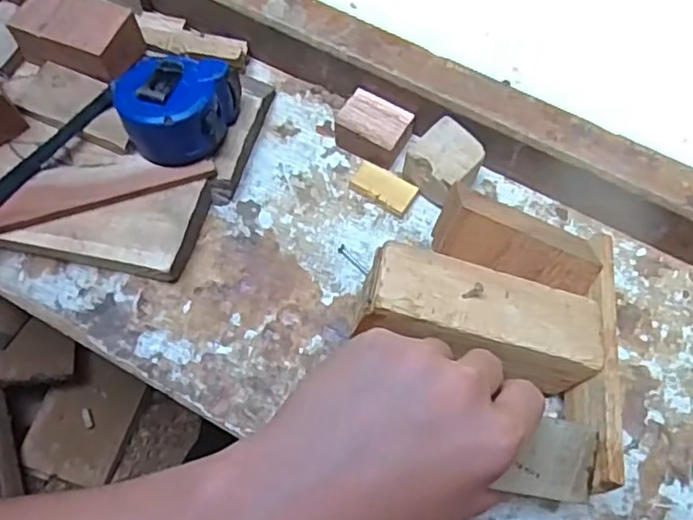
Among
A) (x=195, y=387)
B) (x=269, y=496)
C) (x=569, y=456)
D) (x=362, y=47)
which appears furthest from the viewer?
(x=362, y=47)

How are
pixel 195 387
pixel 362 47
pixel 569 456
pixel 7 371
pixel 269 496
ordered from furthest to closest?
pixel 7 371, pixel 362 47, pixel 195 387, pixel 569 456, pixel 269 496

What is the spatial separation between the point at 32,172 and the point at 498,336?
29.7 centimetres

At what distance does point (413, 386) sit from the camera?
9.31 inches

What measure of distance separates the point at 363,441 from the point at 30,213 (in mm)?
266

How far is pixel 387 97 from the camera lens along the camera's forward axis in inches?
16.66

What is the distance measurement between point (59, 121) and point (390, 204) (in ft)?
0.705

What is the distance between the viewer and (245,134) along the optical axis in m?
0.419

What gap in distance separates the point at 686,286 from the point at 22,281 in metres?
0.419

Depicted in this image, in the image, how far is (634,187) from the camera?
372mm

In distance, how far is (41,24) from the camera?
41.4cm

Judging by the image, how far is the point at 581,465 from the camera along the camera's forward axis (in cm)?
29.9

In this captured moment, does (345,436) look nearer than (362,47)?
Yes

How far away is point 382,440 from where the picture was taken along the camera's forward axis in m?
0.231

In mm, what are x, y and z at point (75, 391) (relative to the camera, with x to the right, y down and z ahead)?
(-437, 213, 1035)

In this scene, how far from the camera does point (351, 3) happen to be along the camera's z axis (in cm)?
49.2

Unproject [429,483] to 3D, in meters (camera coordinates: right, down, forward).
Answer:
(0.031, 0.082, 0.229)

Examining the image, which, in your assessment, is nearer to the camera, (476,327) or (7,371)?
(476,327)

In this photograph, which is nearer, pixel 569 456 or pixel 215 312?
pixel 569 456

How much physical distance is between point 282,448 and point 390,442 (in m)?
0.040

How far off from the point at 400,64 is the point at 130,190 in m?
0.189

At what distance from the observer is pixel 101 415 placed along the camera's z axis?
105.3 centimetres

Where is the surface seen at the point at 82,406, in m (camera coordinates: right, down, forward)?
(-0.428, 0.239, 1.038)
